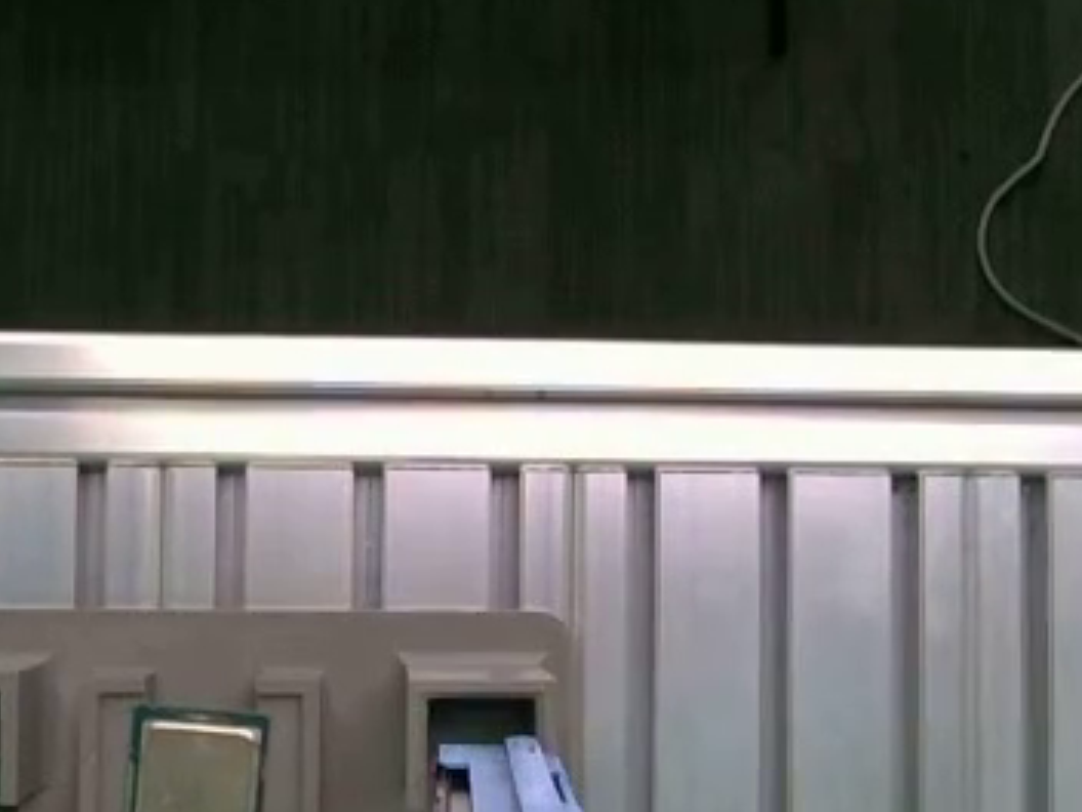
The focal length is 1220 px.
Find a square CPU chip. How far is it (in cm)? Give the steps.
Position in the image: (198, 758)
Opposite edges: (131, 772), (260, 783)
Apparent span = sqrt((260 - 131)**2 + (783 - 772)**2) = 129 px
Physical span ~ 3.5 cm
Depth = focal length * physical span / apparent span = 1220 * 3.5 / 129 = 33.1 cm
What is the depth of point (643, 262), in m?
1.201
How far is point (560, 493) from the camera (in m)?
0.356
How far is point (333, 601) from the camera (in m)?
0.350
